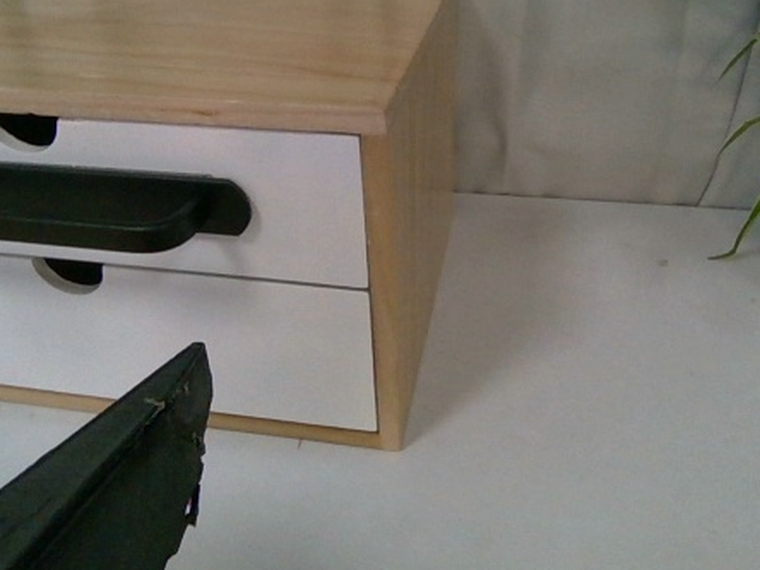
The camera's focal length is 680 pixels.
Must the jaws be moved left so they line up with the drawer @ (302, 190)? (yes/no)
Yes
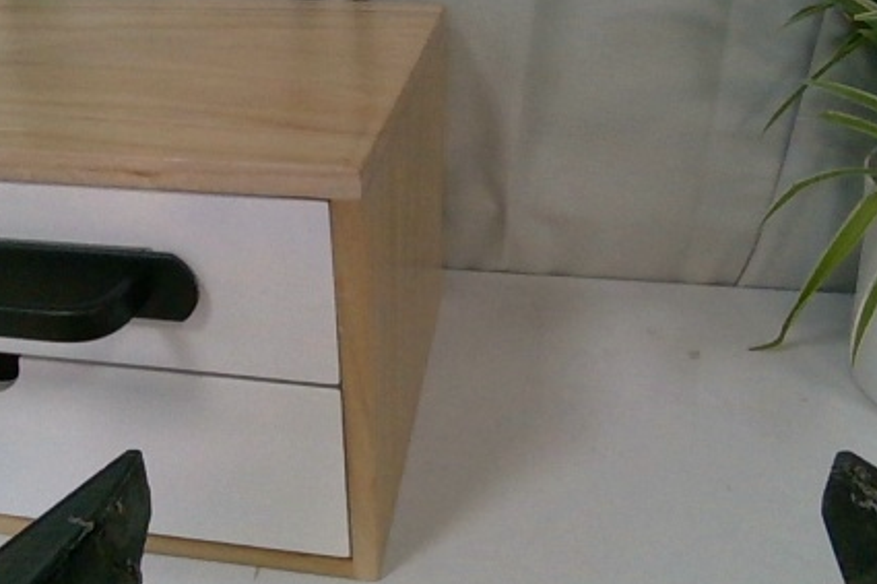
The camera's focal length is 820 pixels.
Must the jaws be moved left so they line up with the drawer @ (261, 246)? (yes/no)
Yes
